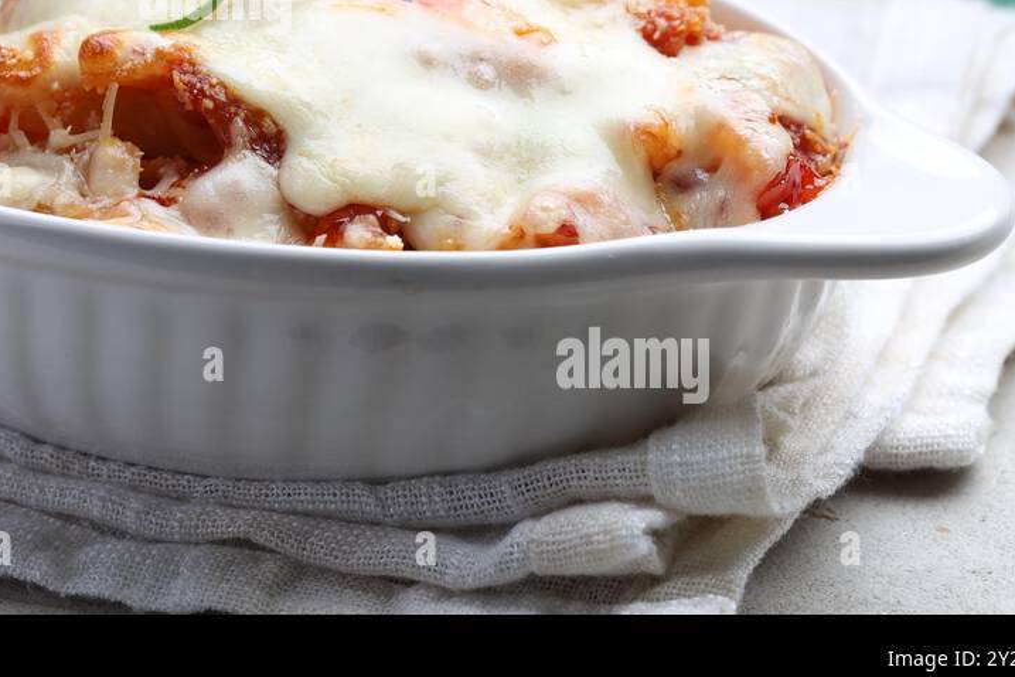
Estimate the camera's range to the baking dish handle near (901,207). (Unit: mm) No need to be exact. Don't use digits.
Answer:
four hundred forty-four millimetres
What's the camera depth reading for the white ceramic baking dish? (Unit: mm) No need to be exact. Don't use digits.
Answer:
four hundred thirty-eight millimetres
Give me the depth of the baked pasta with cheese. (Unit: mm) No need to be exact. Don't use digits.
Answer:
four hundred fifty-five millimetres
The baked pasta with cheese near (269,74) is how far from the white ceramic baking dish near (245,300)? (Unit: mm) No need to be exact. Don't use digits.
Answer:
thirty-five millimetres
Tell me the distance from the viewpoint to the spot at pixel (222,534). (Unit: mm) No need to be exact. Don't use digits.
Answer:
four hundred fifty-four millimetres
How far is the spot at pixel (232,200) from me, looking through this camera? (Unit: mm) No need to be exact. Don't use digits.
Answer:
four hundred forty-seven millimetres
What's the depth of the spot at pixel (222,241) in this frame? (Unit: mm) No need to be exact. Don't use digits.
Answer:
four hundred thirty-five millimetres
